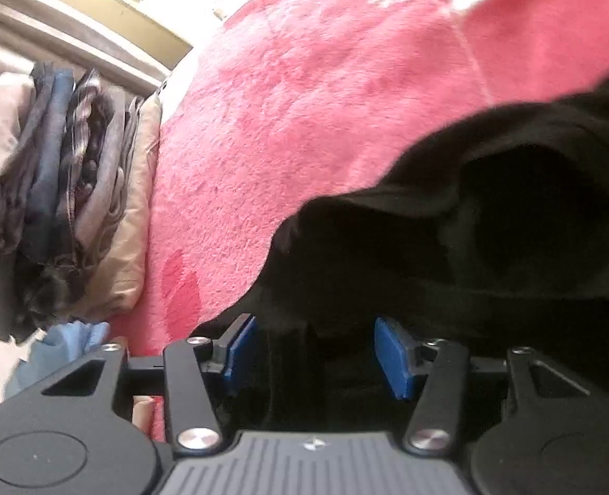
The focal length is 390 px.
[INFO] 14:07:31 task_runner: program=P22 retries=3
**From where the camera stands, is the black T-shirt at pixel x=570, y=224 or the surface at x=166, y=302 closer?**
The black T-shirt at pixel x=570, y=224.

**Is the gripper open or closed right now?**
It's open, with a wide gap between the two fingers.

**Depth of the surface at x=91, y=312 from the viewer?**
Approximately 30.3 centimeters.

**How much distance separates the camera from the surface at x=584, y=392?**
Approximately 6.0 centimeters.

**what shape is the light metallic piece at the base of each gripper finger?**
Round or oval

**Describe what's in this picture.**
A gripper with blue finger pads is over a piece of black fabric on a pink-red fuzzy blanket, with a row of folded clothes at the left.

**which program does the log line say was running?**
The log line gives the program as P22.

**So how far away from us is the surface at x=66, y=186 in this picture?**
Approximately 30.6 centimeters.

